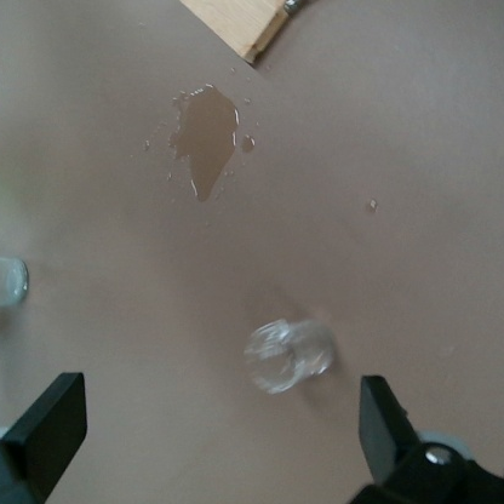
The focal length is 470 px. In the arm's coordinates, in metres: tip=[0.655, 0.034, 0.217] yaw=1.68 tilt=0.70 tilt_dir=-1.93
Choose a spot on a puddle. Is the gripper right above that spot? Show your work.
Puddle: pixel (204, 139)
Where the gripper would land: (426, 338)
Error right in the picture ≈ -0.220 m
Error up in the picture ≈ 0.199 m
Picture right, in the arm's axes = (cos(yaw), sin(yaw)) = (cos(1.68), sin(1.68)) = (-0.109, 0.994)
Picture up, in the arm's axes = (-sin(yaw), cos(yaw)) = (-0.994, -0.109)
Move = error right × picture right + error up × picture up = -0.220 × (-0.109, 0.994) + 0.199 × (-0.994, -0.109) = (-0.174, -0.240) m
Target = tip + move = (0.655, 0.034) + (-0.174, -0.240) = (0.481, -0.206) m
Length of the move = √((-0.174)² + (-0.240)²) = 0.296 m
Lined up (within 0.02 m)? 0.296 ≥ 0.02, so no
